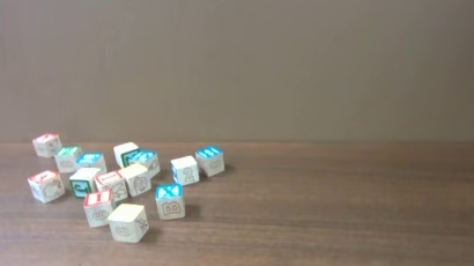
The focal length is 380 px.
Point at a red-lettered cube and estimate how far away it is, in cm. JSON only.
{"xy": [98, 201], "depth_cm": 43.6}
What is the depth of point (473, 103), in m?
0.57
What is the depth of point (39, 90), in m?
0.65
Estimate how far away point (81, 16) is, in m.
0.58
